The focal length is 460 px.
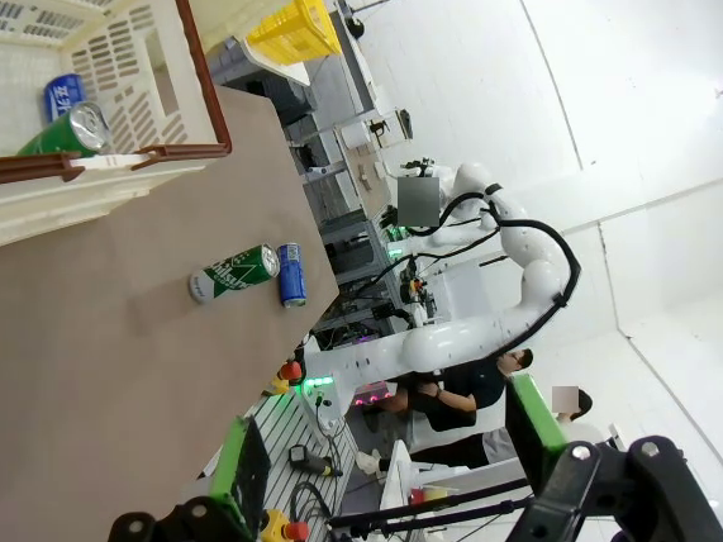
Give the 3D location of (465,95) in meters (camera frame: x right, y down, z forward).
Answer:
(1.056, -1.781, 4.364)

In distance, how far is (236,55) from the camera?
121.0 centimetres

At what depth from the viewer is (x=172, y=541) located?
0.301 ft

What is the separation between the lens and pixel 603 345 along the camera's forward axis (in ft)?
14.783

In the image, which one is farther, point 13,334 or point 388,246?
point 388,246

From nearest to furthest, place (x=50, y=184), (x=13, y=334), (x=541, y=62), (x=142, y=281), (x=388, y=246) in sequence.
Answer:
(x=50, y=184)
(x=13, y=334)
(x=142, y=281)
(x=388, y=246)
(x=541, y=62)

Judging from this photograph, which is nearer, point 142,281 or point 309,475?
point 142,281

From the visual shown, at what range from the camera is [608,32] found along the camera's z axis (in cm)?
375.7

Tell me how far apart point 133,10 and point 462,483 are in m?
1.286

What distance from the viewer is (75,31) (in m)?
0.446

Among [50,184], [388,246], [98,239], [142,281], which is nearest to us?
[50,184]

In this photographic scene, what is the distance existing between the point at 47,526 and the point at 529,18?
4.990m

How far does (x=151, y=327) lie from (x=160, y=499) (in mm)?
223

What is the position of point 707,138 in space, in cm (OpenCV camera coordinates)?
(371.3, -141.0, 379.3)

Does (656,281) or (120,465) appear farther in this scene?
(656,281)

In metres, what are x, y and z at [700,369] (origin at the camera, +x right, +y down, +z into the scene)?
(3.078, 0.901, 3.302)

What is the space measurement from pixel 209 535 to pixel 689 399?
416.1 centimetres

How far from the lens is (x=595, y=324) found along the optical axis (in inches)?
185.93

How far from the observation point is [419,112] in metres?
4.497

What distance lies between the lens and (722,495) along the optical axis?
78.71 inches

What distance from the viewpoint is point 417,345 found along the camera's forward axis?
1072 millimetres

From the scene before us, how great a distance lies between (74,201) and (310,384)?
0.892 m

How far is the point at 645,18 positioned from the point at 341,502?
501.7cm
